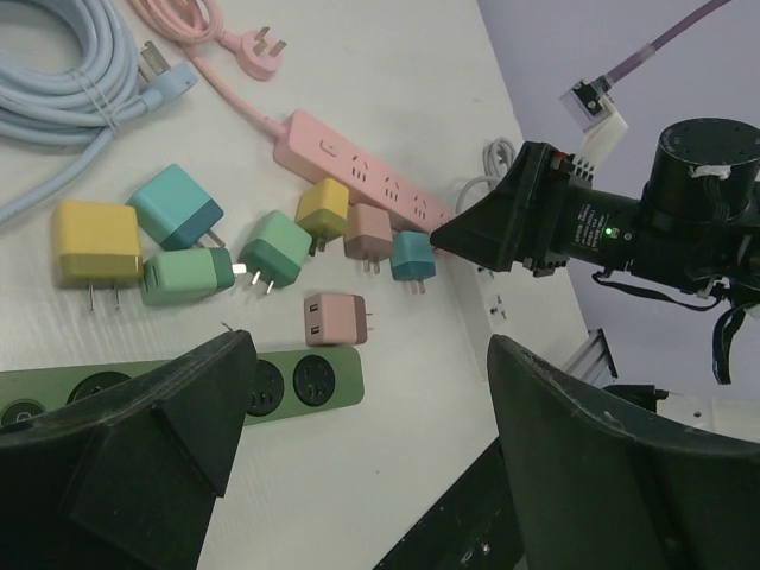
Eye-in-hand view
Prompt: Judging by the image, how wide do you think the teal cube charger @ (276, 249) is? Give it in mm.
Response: 44

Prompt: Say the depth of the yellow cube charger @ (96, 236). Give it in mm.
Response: 255

